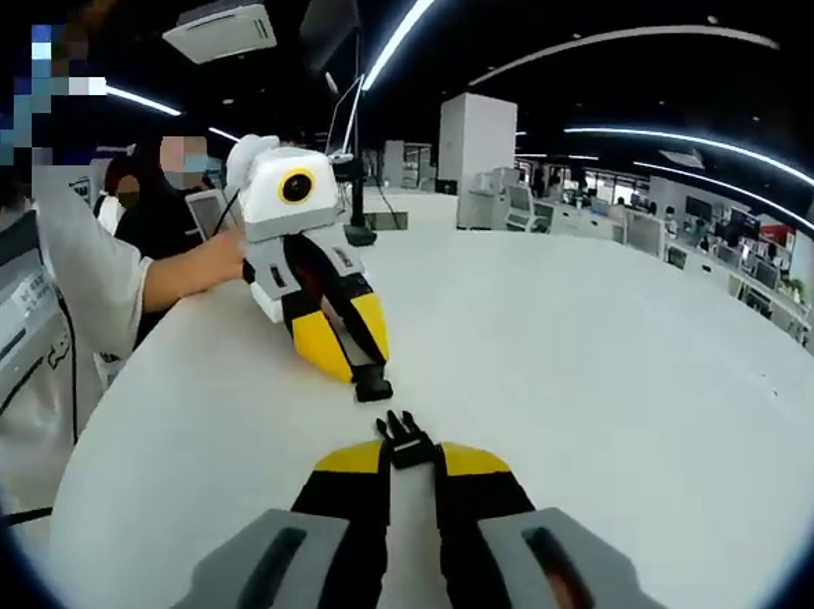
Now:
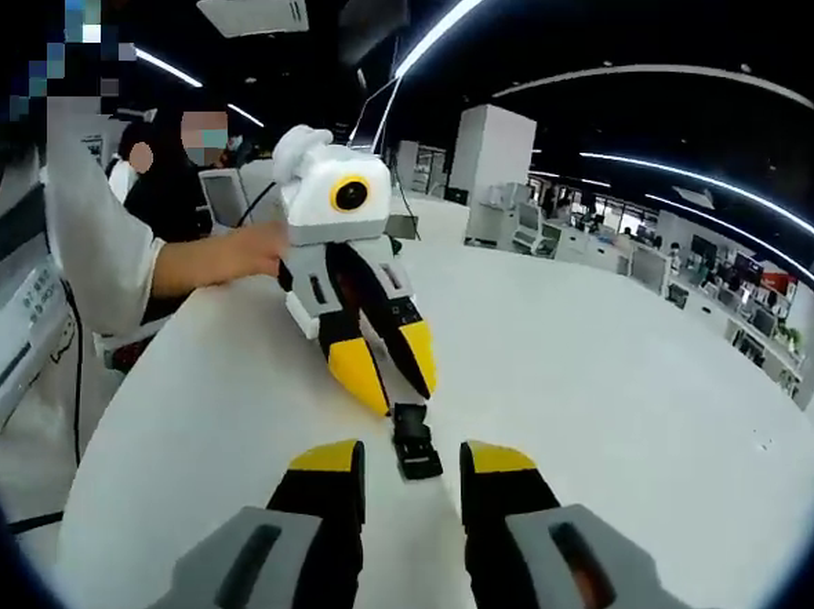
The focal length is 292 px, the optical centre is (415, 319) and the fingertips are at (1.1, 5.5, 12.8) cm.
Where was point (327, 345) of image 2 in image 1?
[290, 324]
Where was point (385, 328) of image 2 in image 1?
[340, 304]
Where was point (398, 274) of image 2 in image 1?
[349, 255]
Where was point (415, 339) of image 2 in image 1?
[366, 309]
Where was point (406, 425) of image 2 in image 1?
[367, 383]
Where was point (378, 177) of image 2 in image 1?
[320, 167]
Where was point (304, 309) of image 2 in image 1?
[266, 294]
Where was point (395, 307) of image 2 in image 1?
[346, 283]
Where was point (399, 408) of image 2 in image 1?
[357, 370]
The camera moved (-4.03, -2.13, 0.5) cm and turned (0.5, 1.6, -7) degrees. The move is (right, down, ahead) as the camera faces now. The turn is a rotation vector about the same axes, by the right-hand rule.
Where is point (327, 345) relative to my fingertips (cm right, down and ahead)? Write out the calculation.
Same point in image 1: (290, 324)
Lens distortion: too large to triangulate
Depth ≈ 16.3 cm
Right of the camera ≈ -5.1 cm
Down from the camera ≈ 1.5 cm
From the fingertips = (right, down, depth) − fingertips = (-5.1, 1.5, 16.3) − (1.1, 5.5, 12.8) = (-6.2, -4.0, 3.5) cm
If I closed now, would that point be between the fingertips? no
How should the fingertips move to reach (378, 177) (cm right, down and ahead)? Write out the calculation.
Same point in image 1: (320, 167)
Lens distortion: too large to triangulate
Depth ≈ 18.9 cm
Right of the camera ≈ -2.6 cm
Down from the camera ≈ -10.1 cm
From the fingertips = (right, down, depth) − fingertips = (-2.6, -10.1, 18.9) − (1.1, 5.5, 12.8) = (-3.7, -15.6, 6.1) cm
If I closed now, would that point be between the fingertips? no
